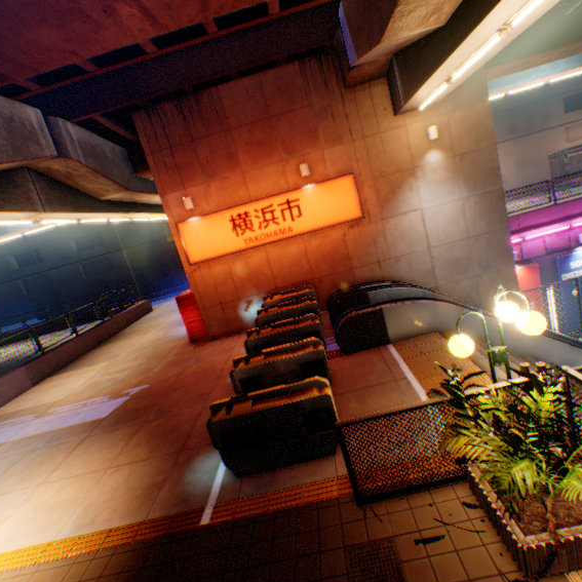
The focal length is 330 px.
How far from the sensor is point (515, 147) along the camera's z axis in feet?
111

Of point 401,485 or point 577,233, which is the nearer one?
point 401,485

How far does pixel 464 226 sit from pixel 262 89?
28.9ft

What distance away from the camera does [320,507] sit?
4.48 metres

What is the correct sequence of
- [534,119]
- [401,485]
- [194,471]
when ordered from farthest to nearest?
[534,119] → [194,471] → [401,485]

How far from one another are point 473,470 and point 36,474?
28.0 ft

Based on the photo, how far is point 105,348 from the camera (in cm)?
1718

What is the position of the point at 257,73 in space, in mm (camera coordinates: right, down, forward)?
(-1281, -8350, 12313)

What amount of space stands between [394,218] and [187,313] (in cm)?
890

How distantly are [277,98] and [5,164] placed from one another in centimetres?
822

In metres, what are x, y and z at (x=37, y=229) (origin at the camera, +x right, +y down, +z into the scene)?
(-17.16, -4.22, 22.63)

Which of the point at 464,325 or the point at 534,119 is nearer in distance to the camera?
the point at 464,325

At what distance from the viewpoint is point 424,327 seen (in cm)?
839

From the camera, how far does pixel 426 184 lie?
11.7 metres

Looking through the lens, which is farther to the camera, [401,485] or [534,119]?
[534,119]

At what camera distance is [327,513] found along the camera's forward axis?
14.3 feet

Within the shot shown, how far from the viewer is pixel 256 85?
1121cm

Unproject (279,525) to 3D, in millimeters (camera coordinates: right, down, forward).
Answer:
(-139, 3046, 4413)

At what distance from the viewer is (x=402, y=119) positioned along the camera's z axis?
1127 centimetres

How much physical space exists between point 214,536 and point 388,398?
3.60 meters

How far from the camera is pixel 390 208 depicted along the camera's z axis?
12.0 meters

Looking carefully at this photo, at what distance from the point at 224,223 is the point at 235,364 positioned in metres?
6.56

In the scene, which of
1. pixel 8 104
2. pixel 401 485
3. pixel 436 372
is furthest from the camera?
pixel 8 104
